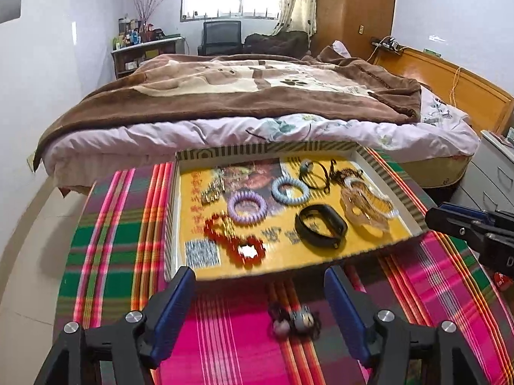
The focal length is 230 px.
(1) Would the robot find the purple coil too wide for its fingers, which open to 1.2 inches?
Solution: Yes
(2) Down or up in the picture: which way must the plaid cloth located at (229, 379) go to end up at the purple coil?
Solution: Up
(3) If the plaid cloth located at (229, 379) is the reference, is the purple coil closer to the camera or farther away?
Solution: Farther
